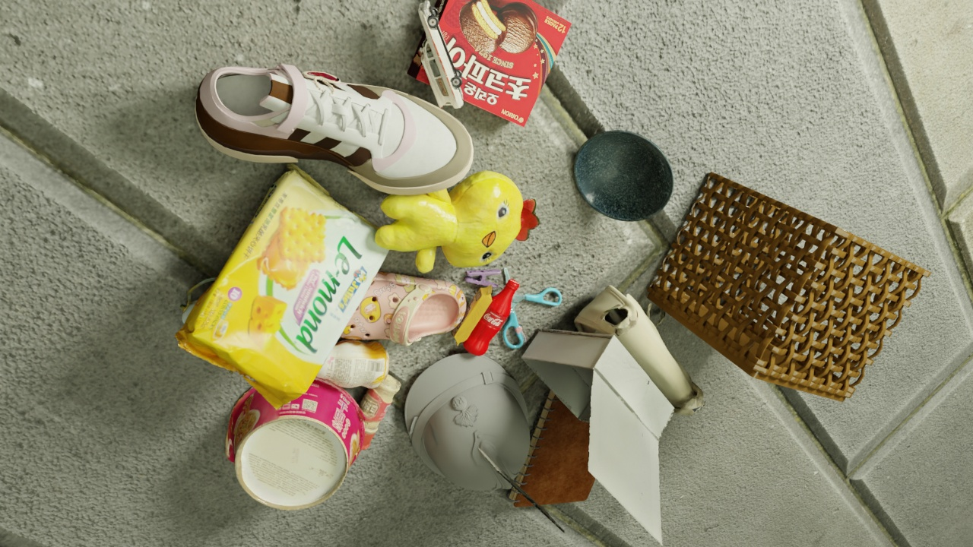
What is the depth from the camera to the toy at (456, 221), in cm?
85.4
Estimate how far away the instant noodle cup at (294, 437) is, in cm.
89.8
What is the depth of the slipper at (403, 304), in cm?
89.8
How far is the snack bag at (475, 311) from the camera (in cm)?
96.6
